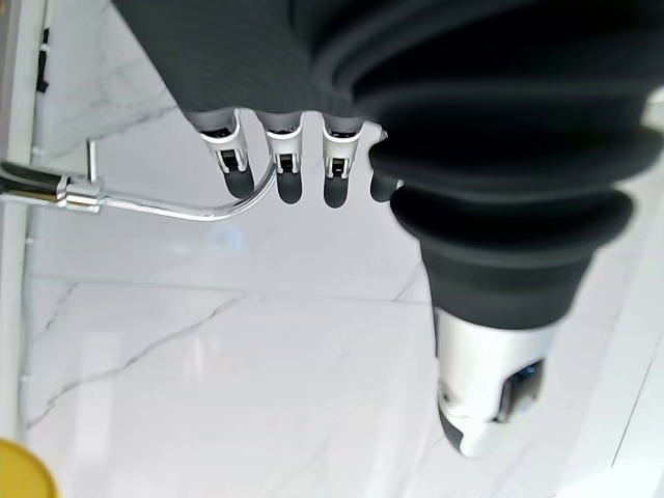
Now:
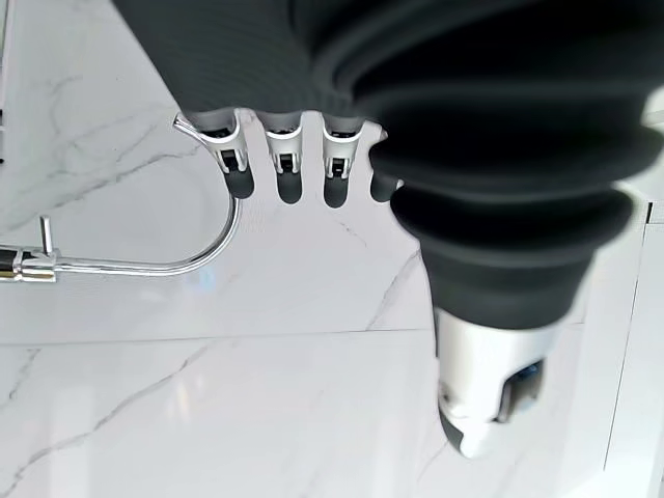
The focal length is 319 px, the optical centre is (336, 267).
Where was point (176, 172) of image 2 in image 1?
hidden
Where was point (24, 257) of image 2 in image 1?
[68, 183]
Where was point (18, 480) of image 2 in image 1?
[50, 407]
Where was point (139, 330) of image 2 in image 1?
[173, 274]
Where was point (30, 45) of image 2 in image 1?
out of view
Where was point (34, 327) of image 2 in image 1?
[72, 260]
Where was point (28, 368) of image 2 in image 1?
[65, 300]
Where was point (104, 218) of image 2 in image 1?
[144, 156]
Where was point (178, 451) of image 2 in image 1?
[203, 397]
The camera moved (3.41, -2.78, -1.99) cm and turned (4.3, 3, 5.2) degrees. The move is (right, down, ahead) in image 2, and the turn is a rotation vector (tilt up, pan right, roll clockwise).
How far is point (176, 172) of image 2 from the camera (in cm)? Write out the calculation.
Match in image 1: hidden, so can't triangulate
Depth ~ 55.1 cm
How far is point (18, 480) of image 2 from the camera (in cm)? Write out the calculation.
Match in image 1: (50, 407)
Lens distortion: too large to triangulate
Depth ~ 47.4 cm
